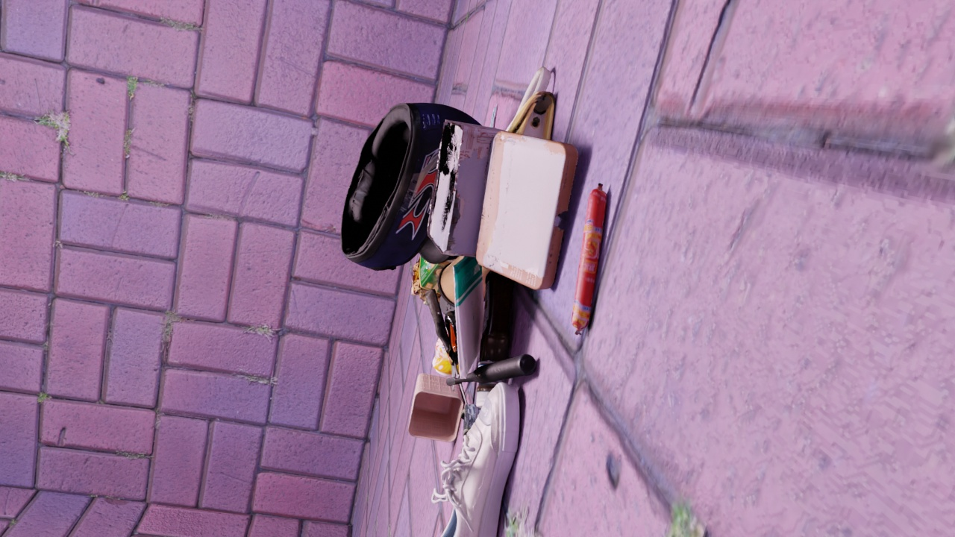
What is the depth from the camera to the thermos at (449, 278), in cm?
114.7
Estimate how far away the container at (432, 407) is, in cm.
128.1
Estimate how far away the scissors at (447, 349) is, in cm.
116.1
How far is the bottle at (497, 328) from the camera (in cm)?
98.3
